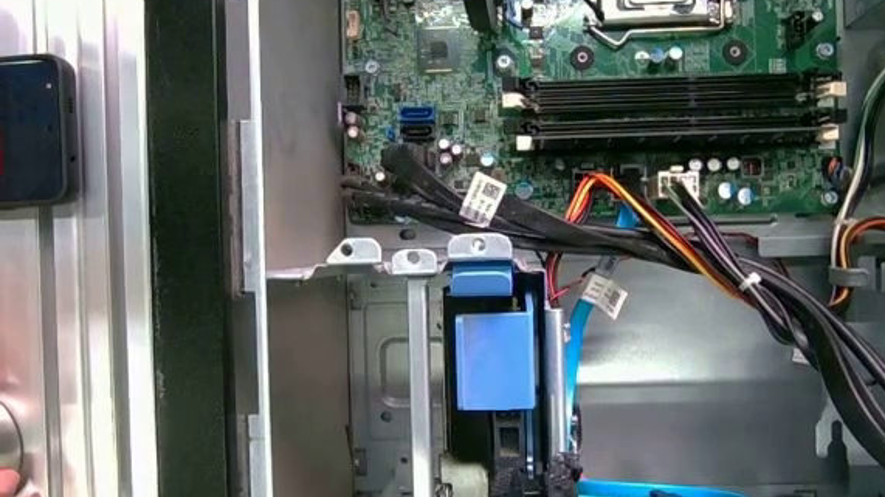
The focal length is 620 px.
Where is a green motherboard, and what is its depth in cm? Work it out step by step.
Location: (414, 54)
Opposite edges: (346, 46), (834, 46)
Size in pixels = 834 − 346 = 488 px
Physical size ≈ 24.0 cm
Distance = focal length × physical size / size in pixels = 620 × 24.0 / 488 = 30.5 cm
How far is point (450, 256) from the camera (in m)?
0.16
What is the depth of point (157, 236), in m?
0.15
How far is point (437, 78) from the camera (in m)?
0.30
